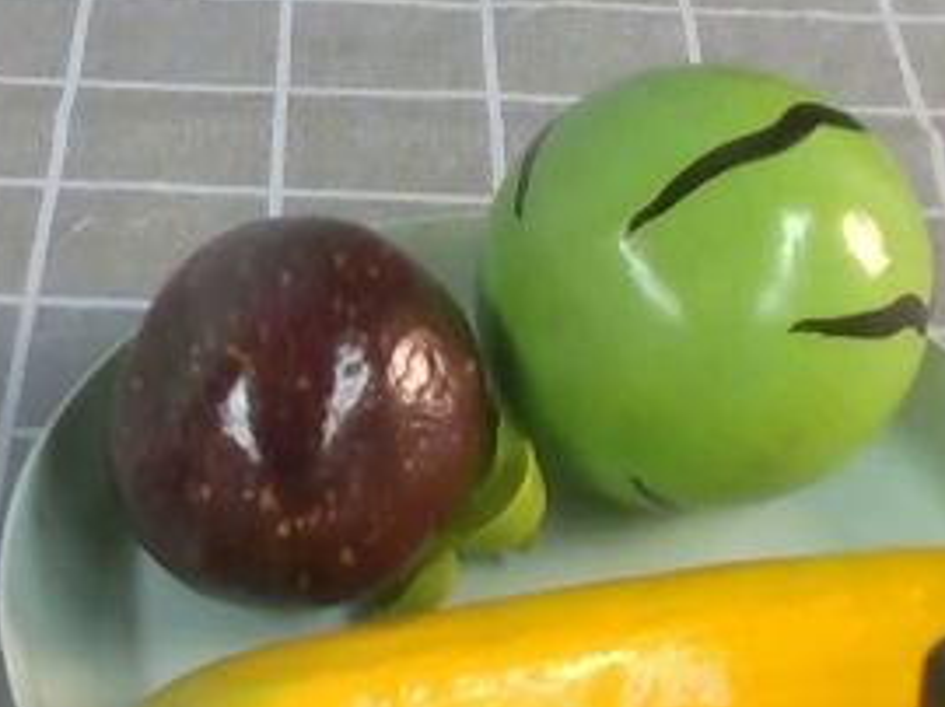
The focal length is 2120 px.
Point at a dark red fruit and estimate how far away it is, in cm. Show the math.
Location: (302, 418)
Edge pixels: (215, 592), (390, 242)
Size in the image = √((390 − 215)² + (592 − 242)²) = 391 px
Physical size ≈ 6.6 cm
Distance = focal length × physical size / size in the image = 2120 × 6.6 / 391 = 35.8 cm
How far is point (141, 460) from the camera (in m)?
0.349
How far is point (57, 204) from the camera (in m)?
0.464
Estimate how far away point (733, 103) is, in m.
0.356
